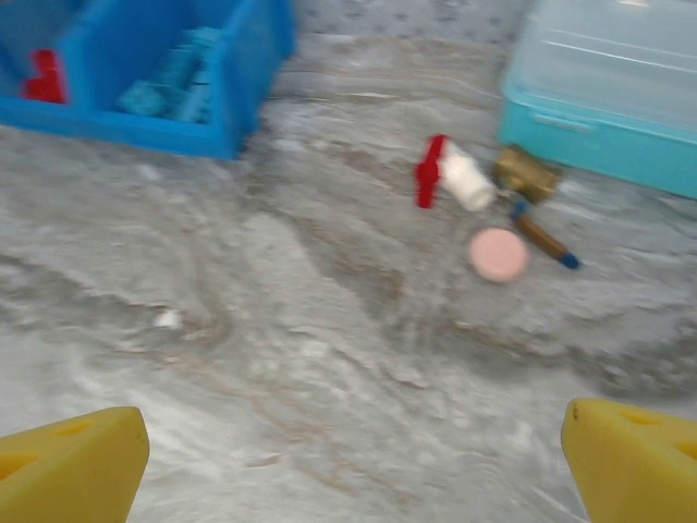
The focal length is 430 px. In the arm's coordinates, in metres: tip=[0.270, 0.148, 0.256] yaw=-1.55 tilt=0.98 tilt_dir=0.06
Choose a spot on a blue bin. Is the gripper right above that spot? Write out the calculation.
Blue bin: pixel (131, 122)
Going straight down, the gripper lands at: (380, 486)
Error right in the image: about -0.224 m
Error up in the image: about 0.316 m
Image right, in the arm's axes = (cos(yaw), sin(yaw)) = (cos(-1.55), sin(-1.55)) = (0.021, -1.000)
Image up, in the arm's axes = (-sin(yaw), cos(yaw)) = (1.000, 0.021)
Move = error right * image right + error up * image up = -0.224 * (0.021, -1.000) + 0.316 * (1.000, 0.021) = (0.311, 0.231) m
Target = tip + move = (0.270, 0.148) + (0.311, 0.231) = (0.581, 0.379) m
Length of the move = sqrt(0.311^2 + 0.231^2) = 0.387 m
Lined up (within 0.02 m)? 0.387 >= 0.02, so no
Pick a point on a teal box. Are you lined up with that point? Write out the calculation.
Teal box: pixel (610, 142)
Going straight down, the gripper lands at: (380, 486)
Error right in the image: about 0.220 m
Error up in the image: about 0.262 m
Image right, in the arm's axes = (cos(yaw), sin(yaw)) = (cos(-1.55), sin(-1.55)) = (0.021, -1.000)
Image up, in the arm's axes = (-sin(yaw), cos(yaw)) = (1.000, 0.021)
Move = error right * image right + error up * image up = 0.220 * (0.021, -1.000) + 0.262 * (1.000, 0.021) = (0.267, -0.214) m
Target = tip + move = (0.270, 0.148) + (0.267, -0.214) = (0.537, -0.066) m
Length of the move = sqrt(0.267^2 + (-0.214)^2) = 0.342 m
Lined up (within 0.02 m)? 0.342 >= 0.02, so no
